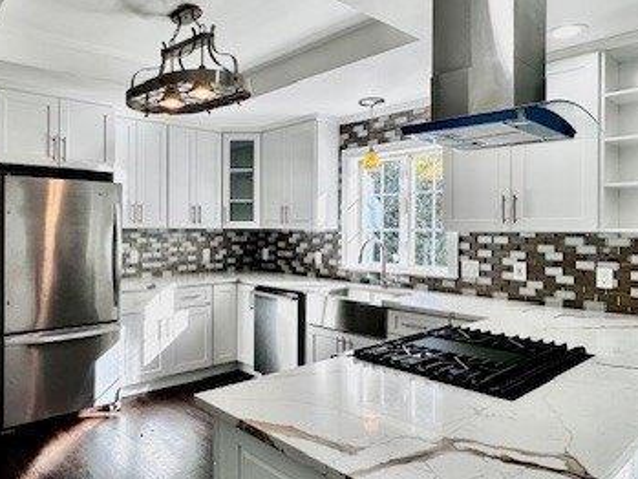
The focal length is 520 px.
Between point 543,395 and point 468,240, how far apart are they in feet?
7.20

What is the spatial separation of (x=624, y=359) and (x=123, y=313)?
3.12 meters

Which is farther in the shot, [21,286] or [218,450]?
[21,286]

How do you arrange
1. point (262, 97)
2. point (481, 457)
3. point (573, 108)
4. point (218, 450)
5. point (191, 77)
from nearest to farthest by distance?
point (481, 457) → point (218, 450) → point (573, 108) → point (191, 77) → point (262, 97)

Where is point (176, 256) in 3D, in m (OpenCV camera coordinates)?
(-1.35, 0.16, 4.77)

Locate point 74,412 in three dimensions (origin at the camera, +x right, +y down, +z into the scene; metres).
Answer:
(-1.67, 1.17, 3.41)

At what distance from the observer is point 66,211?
3304 millimetres

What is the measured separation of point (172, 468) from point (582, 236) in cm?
264

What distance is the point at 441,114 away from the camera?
1890mm

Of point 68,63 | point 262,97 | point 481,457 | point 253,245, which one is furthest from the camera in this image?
point 253,245

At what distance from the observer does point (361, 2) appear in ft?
7.04

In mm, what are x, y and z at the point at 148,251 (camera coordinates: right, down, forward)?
(-1543, 103, 4562)

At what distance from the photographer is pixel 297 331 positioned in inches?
153

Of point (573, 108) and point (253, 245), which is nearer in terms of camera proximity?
point (573, 108)

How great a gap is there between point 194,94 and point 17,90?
180cm

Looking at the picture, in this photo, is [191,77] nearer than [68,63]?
Yes

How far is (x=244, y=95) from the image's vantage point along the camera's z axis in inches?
90.2

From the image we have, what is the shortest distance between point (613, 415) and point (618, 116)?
2134 mm

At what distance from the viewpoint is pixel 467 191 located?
3252 mm

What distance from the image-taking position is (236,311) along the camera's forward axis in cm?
456

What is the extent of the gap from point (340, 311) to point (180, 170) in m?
1.95

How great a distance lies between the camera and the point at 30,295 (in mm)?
3157

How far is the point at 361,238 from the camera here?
4405 millimetres
